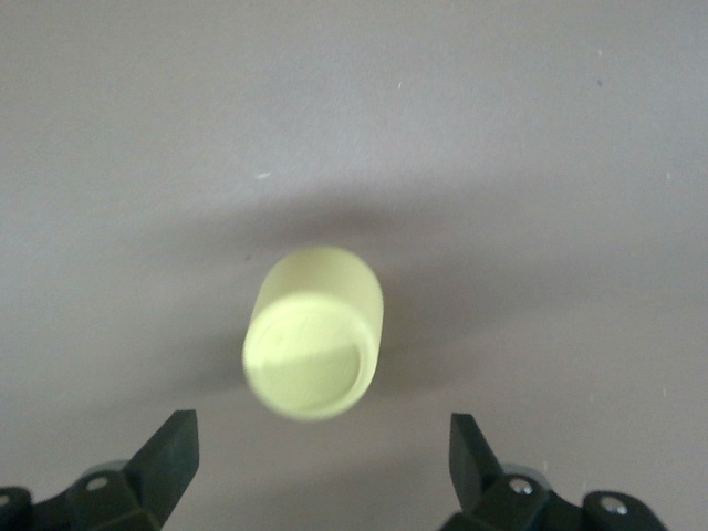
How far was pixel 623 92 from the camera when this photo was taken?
245 millimetres

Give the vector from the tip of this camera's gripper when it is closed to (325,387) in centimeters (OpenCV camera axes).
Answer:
(-0.2, -0.9, 1.7)

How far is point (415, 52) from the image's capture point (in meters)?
0.239

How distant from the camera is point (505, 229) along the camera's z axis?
25.7cm

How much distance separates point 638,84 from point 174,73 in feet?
0.870

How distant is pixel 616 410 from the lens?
278 mm

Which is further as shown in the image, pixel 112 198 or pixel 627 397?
pixel 627 397

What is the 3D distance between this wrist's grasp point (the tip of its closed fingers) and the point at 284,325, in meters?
0.042

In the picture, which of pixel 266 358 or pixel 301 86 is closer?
pixel 266 358

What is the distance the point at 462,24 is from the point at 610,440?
27.7cm

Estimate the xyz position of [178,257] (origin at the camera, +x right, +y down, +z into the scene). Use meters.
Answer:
(-0.106, -0.006, 0.254)

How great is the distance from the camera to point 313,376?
17.9cm

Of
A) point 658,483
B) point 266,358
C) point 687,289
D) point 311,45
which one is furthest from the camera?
point 658,483

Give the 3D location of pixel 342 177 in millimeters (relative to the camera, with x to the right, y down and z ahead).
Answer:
(-8, -52, 249)

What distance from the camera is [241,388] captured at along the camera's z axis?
269 mm

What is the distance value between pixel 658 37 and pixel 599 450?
10.11 inches

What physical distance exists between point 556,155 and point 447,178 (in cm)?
6.6

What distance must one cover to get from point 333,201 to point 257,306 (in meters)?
0.084

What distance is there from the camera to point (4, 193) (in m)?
0.245

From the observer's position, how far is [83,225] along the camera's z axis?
24.9cm

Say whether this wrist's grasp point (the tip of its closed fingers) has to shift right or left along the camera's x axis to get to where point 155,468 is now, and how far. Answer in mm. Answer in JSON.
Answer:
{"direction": "left", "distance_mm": 45}

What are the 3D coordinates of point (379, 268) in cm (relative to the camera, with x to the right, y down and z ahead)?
(1.4, 0.1, 25.9)

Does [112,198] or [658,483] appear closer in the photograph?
[112,198]

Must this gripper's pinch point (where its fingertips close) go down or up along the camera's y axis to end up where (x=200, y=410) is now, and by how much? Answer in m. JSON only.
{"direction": "down", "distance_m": 0.032}

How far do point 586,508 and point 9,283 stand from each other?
0.307m

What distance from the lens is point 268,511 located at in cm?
28.4

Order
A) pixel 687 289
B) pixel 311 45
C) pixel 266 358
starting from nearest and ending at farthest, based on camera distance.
pixel 266 358
pixel 311 45
pixel 687 289
